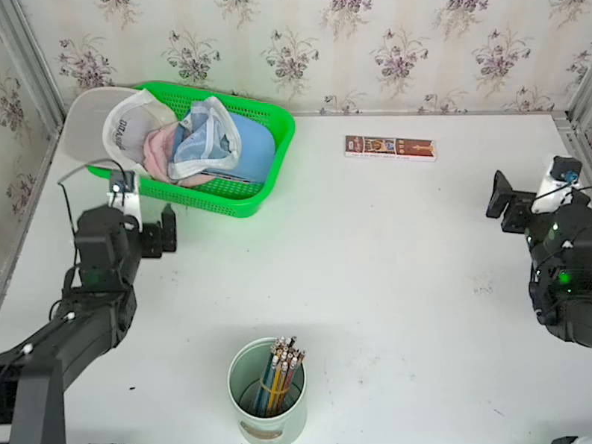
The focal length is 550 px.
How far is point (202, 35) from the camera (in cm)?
111.9
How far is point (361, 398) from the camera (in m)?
0.844
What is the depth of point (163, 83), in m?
1.187
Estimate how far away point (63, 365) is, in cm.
51.0
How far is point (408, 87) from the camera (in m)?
1.226
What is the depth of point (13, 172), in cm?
109.4
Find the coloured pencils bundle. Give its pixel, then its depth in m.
(287, 359), 0.698 m
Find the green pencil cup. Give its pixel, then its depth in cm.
(272, 433), 73.1 cm
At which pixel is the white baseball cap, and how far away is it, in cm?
(105, 127), 105.8 cm
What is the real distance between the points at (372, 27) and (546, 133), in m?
0.473
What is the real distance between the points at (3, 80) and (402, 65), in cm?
80.9
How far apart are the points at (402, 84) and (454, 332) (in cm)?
55.2
